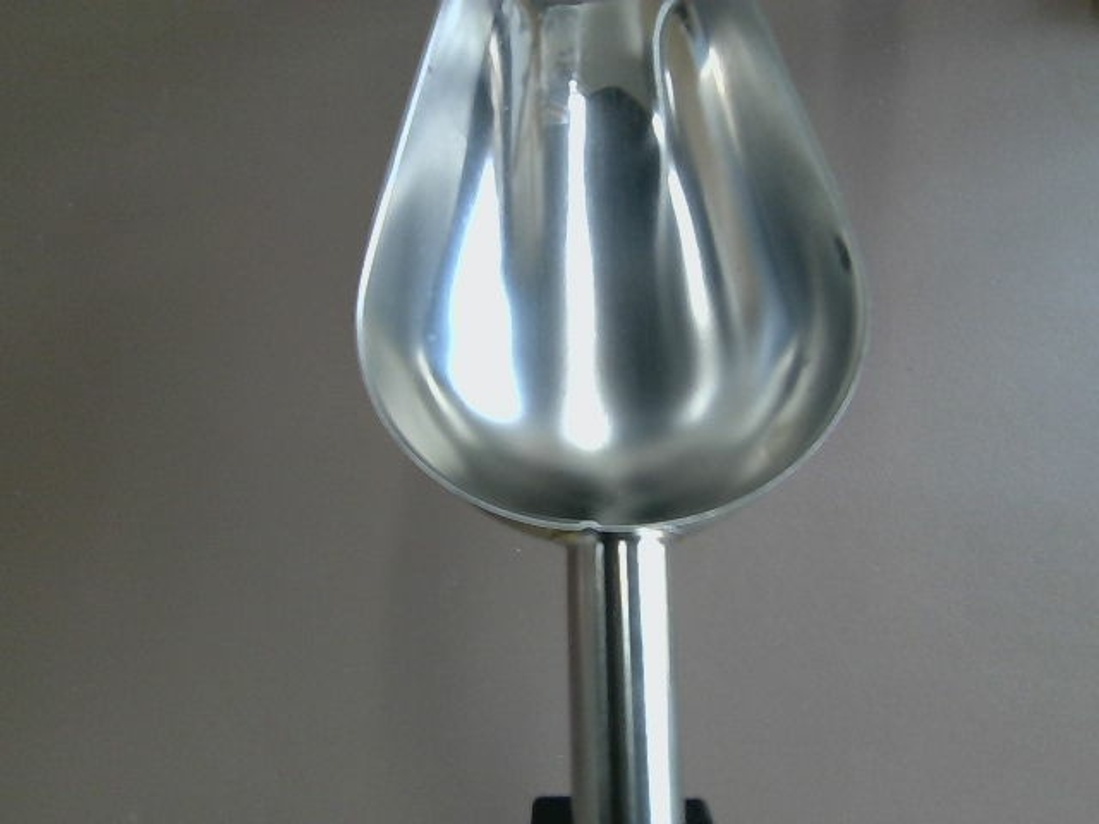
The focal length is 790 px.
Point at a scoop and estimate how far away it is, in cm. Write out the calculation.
Pixel: (608, 318)
Edge pixels: (378, 411), (840, 411)
Apparent size = 840 − 378 = 462 px
Physical size ≈ 8.1 cm
Depth = focal length × physical size / apparent size = 790 × 8.1 / 462 = 13.9 cm
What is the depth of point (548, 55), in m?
0.152
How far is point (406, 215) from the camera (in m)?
0.145
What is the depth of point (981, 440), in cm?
32.9
